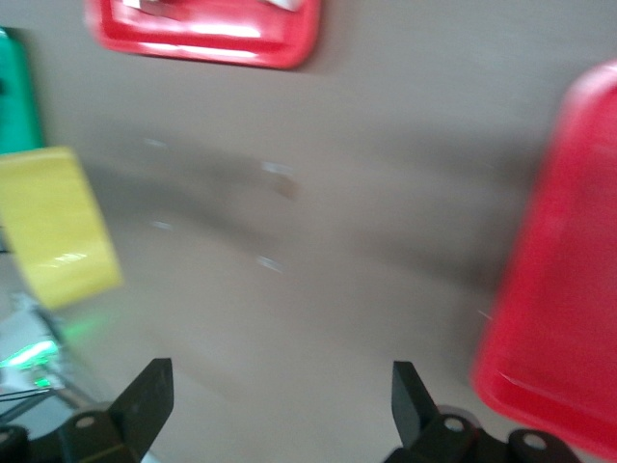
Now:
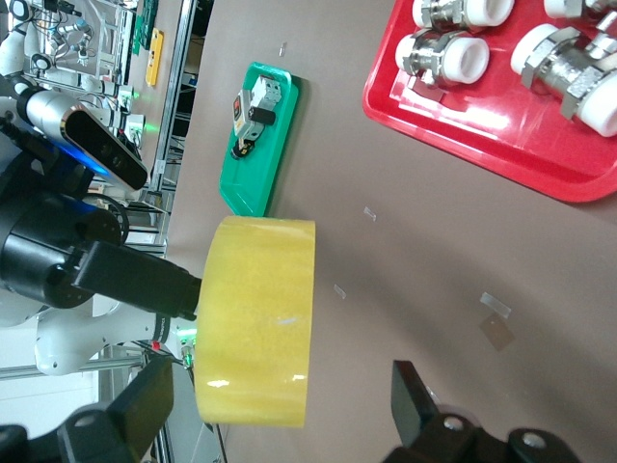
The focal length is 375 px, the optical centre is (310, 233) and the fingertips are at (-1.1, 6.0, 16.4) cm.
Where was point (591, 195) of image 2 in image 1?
[297, 56]
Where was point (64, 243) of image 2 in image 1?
out of view
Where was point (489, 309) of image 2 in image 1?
[275, 174]
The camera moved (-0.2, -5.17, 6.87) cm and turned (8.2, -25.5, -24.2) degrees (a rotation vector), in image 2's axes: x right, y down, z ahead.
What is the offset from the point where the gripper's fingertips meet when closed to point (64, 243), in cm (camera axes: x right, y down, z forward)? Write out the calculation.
In image 1: out of view, so can't triangulate
Estimated depth ≈ 19.3 cm
Right of the camera ≈ -12.9 cm
Down from the camera ≈ 0.5 cm
Offset = (right, down, depth) − fingertips = (-12.9, 0.5, 19.3) − (-1.1, 6.0, 16.4) = (-11.8, -5.5, 2.9) cm
If I closed now, would that point be between the fingertips? no
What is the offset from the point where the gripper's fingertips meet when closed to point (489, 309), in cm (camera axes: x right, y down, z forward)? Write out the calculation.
In image 1: (275, 174)
Lens distortion: small
Corrected for the turn = (275, 174) rotated by (-8.2, 25.5, 24.2) degrees = (460, 252)
Parallax in y = 252 − 309 = -57 px
Pixels from centre = 252 − 233 = 19 px
Depth = (focal length × move down − pixels from centre × move ahead) / parallax = (375 × (-5.17) − 19 × 6.87) / (-57) = (-1938.75 − 130.53) / (-57) = -2069.28 / (-57) = 36.3 cm
Right of the camera = (x − centre x) × depth / focal length = (489 − 310) × 36.3 / 375 = 17.3 cm
Down from the camera = (y − centre y) × depth / focal length = (309 − 233) × 36.3 / 375 = 7.4 cm
Offset = (right, down, depth) − fingertips = (17.3, 7.4, 36.3) − (-1.1, 6.0, 16.4) = (18.4, 1.4, 19.9) cm
If I closed now, would that point be between the fingertips? no
